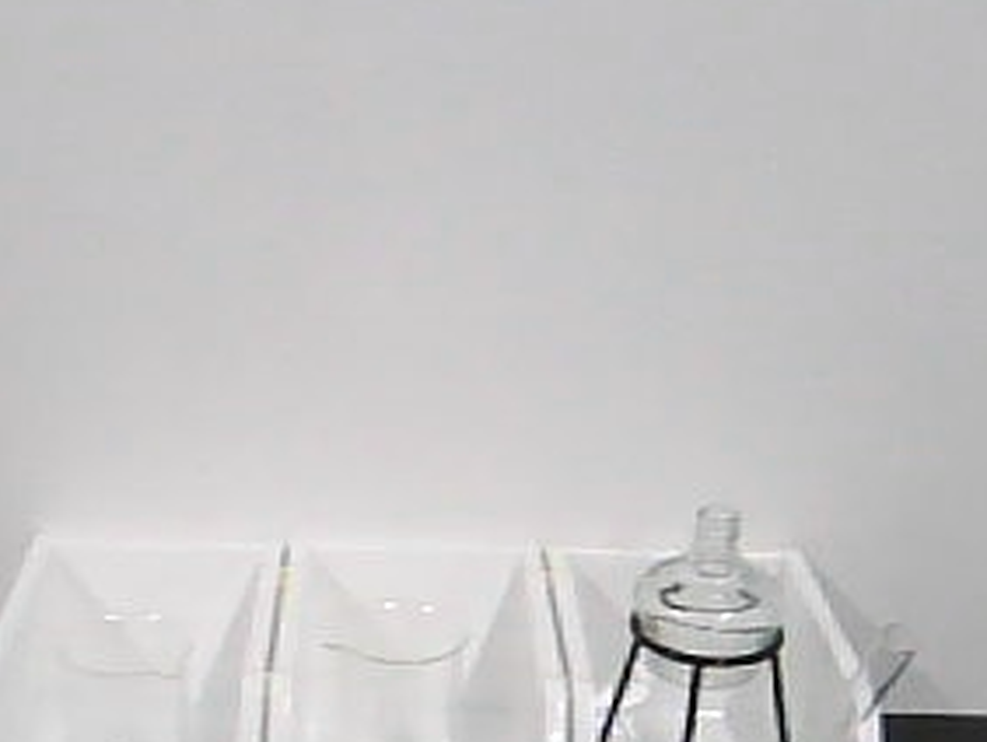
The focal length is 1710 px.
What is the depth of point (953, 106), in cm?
94.7
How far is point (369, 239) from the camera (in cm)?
98.6
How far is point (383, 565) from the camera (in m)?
1.06
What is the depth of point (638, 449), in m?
1.03
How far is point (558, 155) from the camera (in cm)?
96.0
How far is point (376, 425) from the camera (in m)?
1.03
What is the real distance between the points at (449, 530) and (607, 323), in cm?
15.7
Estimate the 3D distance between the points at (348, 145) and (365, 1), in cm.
7.7
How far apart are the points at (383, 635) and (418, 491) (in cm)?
9.1
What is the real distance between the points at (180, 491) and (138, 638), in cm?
9.7
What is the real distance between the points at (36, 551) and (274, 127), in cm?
30.0
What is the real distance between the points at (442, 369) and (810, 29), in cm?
27.3
